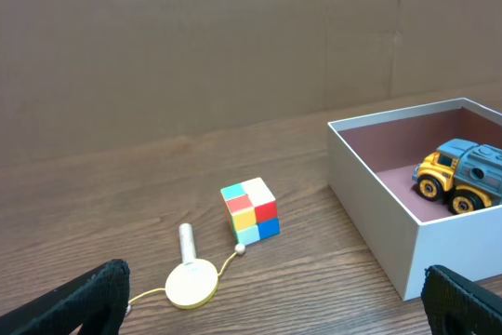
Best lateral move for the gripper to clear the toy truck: left.
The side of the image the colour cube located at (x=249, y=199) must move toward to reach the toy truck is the right.
